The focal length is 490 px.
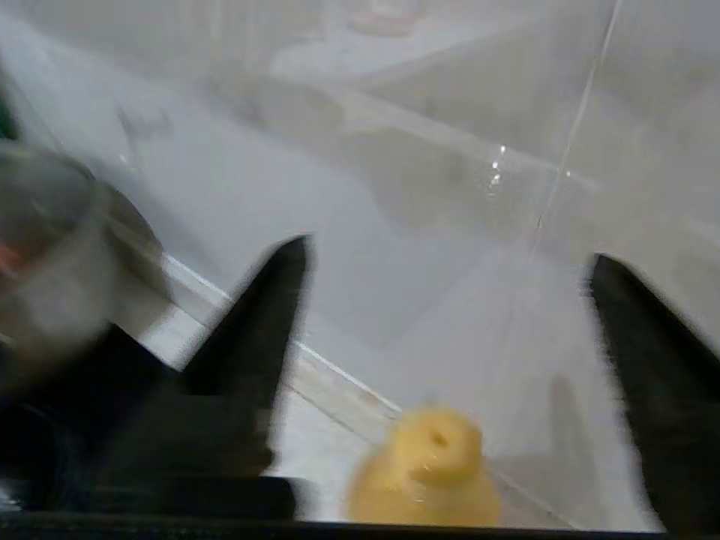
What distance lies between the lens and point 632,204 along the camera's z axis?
0.19 meters

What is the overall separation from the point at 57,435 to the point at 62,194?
208mm

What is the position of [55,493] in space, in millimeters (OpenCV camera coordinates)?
(-192, 142, 322)

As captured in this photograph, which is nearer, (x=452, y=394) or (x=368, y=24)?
(x=368, y=24)

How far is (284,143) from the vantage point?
0.29 m

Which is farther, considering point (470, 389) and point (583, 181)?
point (470, 389)

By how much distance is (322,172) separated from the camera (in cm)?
28.8

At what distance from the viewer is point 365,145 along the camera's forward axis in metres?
0.26

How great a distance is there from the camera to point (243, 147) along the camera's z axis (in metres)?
0.32

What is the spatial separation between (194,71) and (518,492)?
34.7cm

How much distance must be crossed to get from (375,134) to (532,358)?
152 millimetres

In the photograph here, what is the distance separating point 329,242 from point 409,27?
5.73 inches

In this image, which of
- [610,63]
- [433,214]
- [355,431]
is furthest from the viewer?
[355,431]

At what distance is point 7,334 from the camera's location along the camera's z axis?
0.35m

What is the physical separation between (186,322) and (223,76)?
22.8 cm

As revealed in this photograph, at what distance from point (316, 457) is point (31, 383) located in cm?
22.3

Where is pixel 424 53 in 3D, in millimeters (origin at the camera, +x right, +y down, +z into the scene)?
(29, -95, 211)

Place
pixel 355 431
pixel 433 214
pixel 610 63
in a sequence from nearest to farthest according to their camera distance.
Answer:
pixel 610 63 → pixel 433 214 → pixel 355 431

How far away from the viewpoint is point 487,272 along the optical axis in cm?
25.9

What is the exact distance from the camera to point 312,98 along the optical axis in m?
0.26

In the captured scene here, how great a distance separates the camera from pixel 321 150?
0.915 ft

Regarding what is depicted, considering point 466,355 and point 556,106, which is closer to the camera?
point 556,106

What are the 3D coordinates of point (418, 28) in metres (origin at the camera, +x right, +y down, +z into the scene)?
(0.026, -0.103, 0.207)
